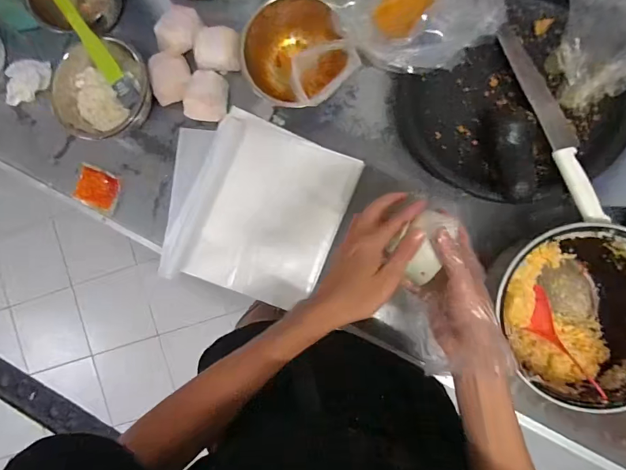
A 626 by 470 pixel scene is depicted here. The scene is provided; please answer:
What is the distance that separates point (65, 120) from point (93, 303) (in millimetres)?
1110

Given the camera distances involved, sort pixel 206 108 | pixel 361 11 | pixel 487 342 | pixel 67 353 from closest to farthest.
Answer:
1. pixel 487 342
2. pixel 361 11
3. pixel 206 108
4. pixel 67 353

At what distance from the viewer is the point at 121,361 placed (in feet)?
4.885

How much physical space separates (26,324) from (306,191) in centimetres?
152.3

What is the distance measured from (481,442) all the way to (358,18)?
56.9 centimetres

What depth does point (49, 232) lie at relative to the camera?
4.877ft

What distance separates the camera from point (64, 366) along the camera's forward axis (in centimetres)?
148.2

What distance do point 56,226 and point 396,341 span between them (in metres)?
1.475

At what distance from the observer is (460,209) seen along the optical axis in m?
0.607

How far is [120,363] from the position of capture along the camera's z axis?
1.489 meters

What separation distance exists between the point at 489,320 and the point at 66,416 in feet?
5.808

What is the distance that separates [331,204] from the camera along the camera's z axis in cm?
61.9

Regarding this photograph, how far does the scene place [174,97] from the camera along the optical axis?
2.091 feet

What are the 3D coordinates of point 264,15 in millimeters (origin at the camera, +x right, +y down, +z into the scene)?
(-75, -332, 564)

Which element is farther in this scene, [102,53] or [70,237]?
[70,237]

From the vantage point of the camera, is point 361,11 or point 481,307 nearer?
point 481,307

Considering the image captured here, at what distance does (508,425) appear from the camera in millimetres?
386

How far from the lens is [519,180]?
0.538 m

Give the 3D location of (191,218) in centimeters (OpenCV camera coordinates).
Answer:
(-21.4, -2.9, 64.2)

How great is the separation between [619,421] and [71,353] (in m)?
1.720

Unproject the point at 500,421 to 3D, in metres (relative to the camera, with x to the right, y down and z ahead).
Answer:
(0.186, 0.187, 0.387)

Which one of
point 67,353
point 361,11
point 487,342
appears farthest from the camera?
point 67,353

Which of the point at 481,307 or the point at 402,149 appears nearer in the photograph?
the point at 481,307
